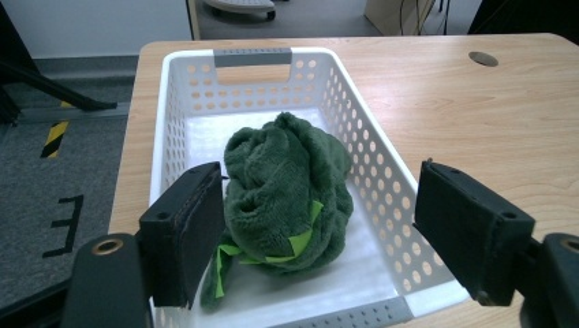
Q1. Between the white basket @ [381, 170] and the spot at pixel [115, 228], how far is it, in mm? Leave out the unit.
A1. 220

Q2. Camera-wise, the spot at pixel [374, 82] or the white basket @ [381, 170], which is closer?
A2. white basket @ [381, 170]

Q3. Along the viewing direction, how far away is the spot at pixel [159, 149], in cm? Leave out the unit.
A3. 20.0

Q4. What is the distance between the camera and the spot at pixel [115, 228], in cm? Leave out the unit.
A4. 24.0

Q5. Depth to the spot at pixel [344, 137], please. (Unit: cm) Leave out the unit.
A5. 29.4

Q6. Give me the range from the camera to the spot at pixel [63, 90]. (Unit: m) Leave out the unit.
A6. 1.067

